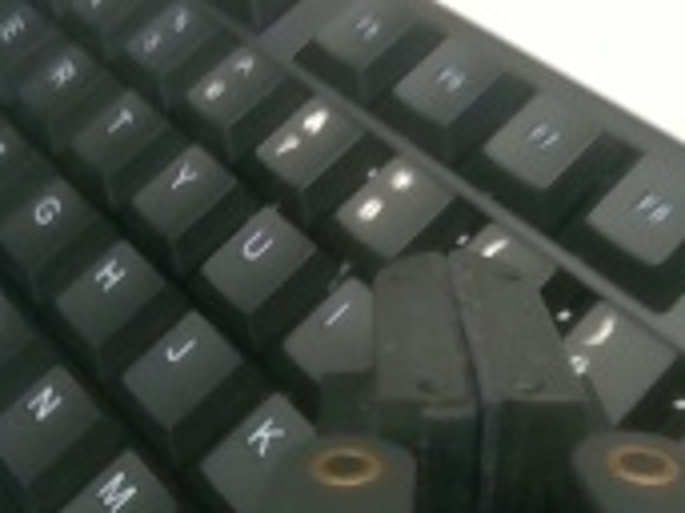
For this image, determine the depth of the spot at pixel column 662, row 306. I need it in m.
Close to 0.113 meters.
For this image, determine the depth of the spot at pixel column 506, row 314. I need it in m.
Close to 0.087 meters.
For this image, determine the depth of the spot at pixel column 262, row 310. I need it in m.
Close to 0.124 meters.
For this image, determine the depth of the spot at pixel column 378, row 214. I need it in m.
Close to 0.127 meters.
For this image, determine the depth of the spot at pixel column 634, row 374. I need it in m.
Close to 0.106 meters.
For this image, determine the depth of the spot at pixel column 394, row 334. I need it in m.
Close to 0.084 meters.
